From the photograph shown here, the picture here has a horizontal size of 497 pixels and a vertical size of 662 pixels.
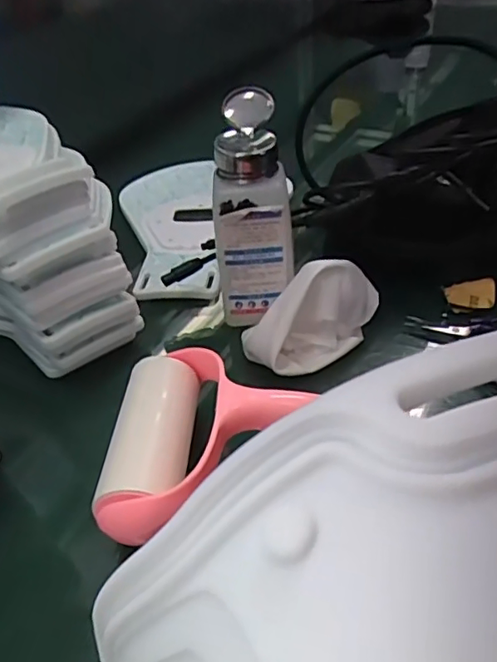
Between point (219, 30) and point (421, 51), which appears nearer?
point (421, 51)

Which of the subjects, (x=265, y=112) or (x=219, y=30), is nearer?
(x=265, y=112)

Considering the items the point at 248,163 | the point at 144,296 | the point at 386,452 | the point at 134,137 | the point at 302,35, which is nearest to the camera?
the point at 386,452

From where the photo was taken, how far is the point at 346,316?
0.390 m

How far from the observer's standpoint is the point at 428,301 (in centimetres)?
45.0

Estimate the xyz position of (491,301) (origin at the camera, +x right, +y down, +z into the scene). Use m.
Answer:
(0.178, -0.020, 0.420)

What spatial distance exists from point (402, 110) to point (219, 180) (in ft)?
3.674

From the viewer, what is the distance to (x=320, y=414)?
0.083m

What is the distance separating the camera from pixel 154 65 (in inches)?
62.86

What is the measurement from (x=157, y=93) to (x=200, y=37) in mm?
317

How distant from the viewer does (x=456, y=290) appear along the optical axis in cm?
44.2

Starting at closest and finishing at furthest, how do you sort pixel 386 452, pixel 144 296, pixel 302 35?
pixel 386 452
pixel 144 296
pixel 302 35

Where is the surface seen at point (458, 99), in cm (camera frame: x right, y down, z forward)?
(50.3, -54.8, 143.0)

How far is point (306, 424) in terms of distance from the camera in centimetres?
8.3

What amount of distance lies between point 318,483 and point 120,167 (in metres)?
2.040

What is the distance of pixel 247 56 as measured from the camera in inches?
51.45

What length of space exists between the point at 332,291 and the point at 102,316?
156 millimetres

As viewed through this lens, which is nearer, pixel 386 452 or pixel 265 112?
pixel 386 452

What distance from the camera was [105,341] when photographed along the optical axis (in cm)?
41.0

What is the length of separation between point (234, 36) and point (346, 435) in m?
1.341

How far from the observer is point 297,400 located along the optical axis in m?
0.300

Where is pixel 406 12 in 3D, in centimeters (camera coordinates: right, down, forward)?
(27.9, -55.4, 106.9)
